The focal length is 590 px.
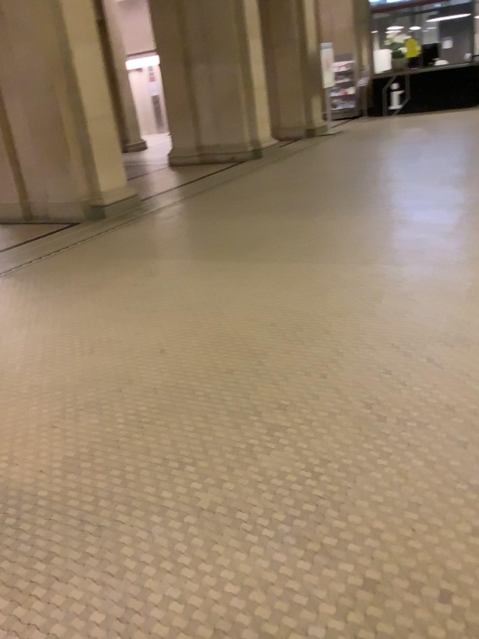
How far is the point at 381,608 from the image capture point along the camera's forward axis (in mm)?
1600

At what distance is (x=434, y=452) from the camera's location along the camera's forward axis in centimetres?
218

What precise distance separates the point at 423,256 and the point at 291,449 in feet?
7.88

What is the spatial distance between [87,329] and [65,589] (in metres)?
2.16

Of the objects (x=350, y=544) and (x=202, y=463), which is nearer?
(x=350, y=544)

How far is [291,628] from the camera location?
1585 mm

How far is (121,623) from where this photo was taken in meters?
1.66

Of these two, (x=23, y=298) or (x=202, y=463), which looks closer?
(x=202, y=463)

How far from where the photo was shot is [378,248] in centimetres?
453

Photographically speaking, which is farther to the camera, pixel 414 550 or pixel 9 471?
pixel 9 471

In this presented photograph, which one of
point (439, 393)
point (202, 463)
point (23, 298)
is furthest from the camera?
point (23, 298)

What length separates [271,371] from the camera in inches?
115

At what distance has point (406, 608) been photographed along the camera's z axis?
1.59 meters

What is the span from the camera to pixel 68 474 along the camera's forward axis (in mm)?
2339

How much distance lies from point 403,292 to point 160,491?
212 centimetres

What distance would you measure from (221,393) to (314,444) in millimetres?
610

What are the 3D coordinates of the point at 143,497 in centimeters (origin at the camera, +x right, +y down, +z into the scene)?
(-35, 64, 216)

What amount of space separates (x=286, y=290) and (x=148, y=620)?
8.46 feet

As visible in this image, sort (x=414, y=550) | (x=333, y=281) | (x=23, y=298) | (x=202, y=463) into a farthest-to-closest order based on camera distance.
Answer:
(x=23, y=298), (x=333, y=281), (x=202, y=463), (x=414, y=550)

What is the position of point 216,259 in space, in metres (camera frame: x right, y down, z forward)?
(-0.19, -0.49, 4.78)

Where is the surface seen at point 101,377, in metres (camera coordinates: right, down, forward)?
(-0.73, 0.30, 3.11)

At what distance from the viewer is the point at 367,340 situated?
122 inches

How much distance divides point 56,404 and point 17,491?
654 mm
